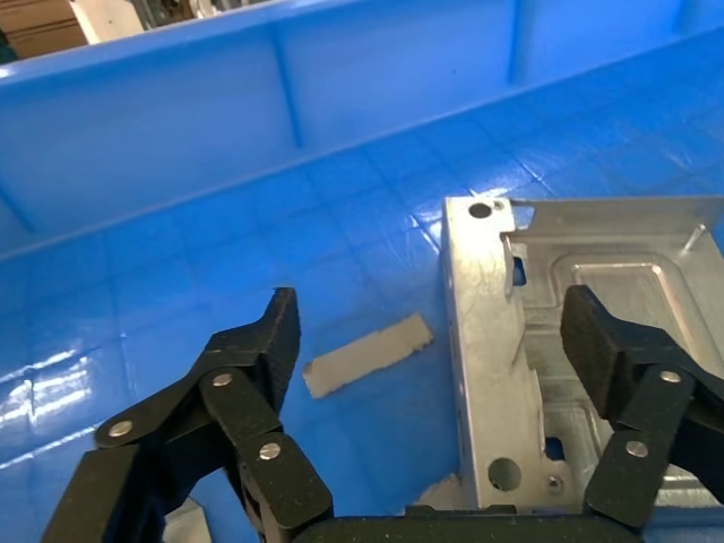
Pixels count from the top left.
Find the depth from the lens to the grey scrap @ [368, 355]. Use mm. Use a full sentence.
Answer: From where the picture was taken, the grey scrap @ [368, 355] is about 266 mm away.
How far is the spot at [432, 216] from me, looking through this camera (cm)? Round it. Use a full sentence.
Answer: The camera sees the spot at [432, 216] at a depth of 33 cm.
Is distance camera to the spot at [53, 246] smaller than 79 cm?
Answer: yes
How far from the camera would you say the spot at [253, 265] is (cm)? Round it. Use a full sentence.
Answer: In camera coordinates, the spot at [253, 265] has a depth of 32 cm.
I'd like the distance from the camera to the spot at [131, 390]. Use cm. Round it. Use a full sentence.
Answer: The depth of the spot at [131, 390] is 26 cm.
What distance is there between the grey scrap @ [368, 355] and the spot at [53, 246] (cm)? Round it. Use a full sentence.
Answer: Measured point to point, the grey scrap @ [368, 355] and the spot at [53, 246] are 23 cm apart.
